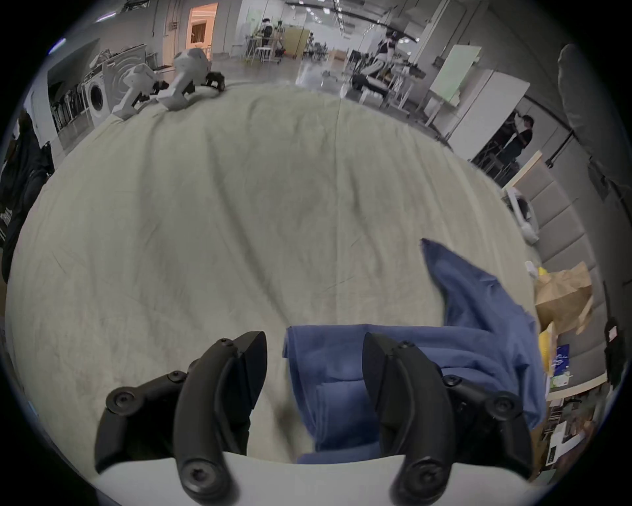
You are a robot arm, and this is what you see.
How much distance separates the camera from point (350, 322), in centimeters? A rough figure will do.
16 centimeters.

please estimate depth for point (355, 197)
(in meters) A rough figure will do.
0.25 meters.

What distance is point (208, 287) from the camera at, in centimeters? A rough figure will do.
15 centimeters.

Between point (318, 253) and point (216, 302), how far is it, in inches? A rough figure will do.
4 inches.

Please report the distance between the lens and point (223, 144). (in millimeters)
241 millimeters.

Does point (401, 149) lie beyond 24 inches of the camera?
Nope.

